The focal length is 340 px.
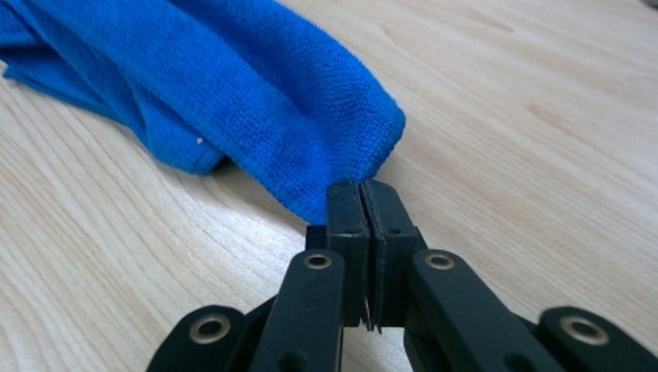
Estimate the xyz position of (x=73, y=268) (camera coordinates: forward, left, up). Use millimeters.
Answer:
(122, 93, -30)

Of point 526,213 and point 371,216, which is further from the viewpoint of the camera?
point 526,213

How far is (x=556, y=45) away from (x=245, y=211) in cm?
19.5

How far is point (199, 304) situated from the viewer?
115mm

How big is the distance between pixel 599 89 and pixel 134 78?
22.2cm

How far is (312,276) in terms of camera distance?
6.5 cm

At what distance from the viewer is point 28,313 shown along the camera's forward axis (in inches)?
4.49

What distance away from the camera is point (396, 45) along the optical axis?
191mm

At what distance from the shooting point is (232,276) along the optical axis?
121 millimetres

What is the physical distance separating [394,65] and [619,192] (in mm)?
117

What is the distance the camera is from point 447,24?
0.663 feet

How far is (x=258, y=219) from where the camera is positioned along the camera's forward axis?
0.436 ft

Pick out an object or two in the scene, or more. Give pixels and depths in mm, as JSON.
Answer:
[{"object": "blue cloth", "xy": [233, 86], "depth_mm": 136}]

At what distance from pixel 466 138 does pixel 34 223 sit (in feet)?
0.60

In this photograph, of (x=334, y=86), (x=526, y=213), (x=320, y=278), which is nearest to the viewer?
(x=320, y=278)

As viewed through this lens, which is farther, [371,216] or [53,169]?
[53,169]

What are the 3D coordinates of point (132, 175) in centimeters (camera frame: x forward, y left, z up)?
(14.4, 8.4, 0.4)

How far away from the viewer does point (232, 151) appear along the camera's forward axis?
12.0 cm
